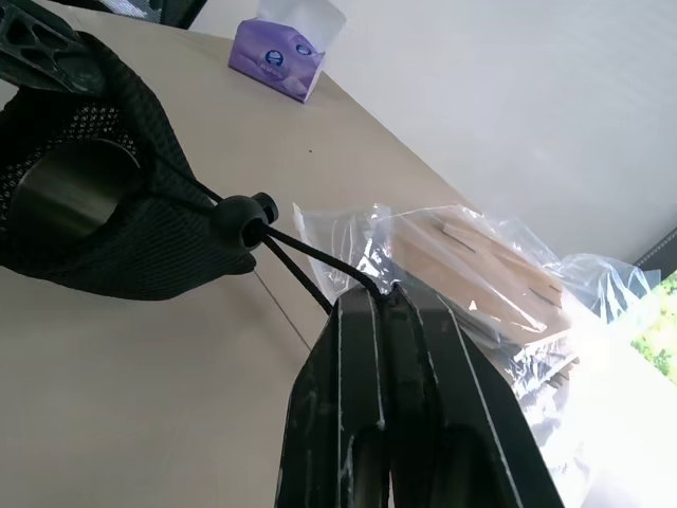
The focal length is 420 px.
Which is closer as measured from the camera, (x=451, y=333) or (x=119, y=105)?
(x=451, y=333)

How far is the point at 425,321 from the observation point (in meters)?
0.07

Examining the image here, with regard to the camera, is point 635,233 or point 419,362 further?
point 635,233

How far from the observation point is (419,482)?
0.200 ft

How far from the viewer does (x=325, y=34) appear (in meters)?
0.63

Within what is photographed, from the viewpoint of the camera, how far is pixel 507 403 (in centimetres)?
6.0

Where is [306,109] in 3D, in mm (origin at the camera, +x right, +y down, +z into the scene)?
(-40, -218, 624)

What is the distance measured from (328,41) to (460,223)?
382mm

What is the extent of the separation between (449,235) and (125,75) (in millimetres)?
322

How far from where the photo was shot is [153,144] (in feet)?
0.49

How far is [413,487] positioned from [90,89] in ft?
0.51

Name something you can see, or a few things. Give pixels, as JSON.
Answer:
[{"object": "cord", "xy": [327, 258]}]

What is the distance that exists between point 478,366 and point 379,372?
0.051ft

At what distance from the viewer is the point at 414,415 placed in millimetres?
61

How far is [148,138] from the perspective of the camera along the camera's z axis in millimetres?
150

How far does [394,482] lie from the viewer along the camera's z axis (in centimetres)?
6.1

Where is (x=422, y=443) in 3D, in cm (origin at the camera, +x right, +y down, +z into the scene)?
(1.3, 2.8, 6.1)

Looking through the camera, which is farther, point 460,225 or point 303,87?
point 303,87
